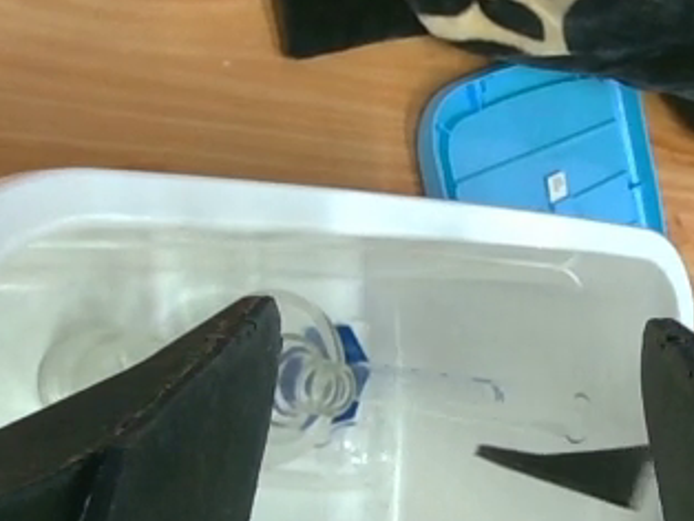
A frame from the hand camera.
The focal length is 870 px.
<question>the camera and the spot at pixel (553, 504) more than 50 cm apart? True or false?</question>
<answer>false</answer>
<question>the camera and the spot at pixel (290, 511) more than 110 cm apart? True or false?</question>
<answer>false</answer>
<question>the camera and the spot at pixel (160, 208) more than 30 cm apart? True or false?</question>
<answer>false</answer>
